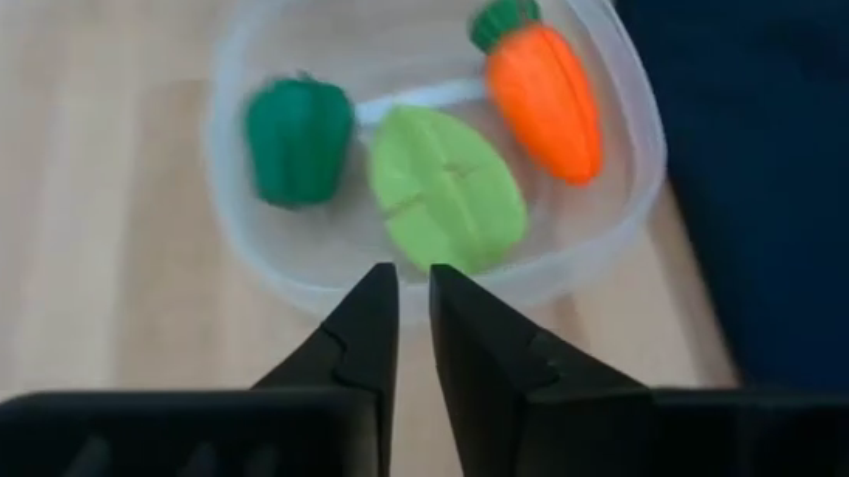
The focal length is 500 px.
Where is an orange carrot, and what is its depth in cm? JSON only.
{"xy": [544, 90], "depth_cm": 19.8}
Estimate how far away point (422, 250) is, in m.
0.178
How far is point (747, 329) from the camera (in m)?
0.185
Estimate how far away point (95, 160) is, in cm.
25.7
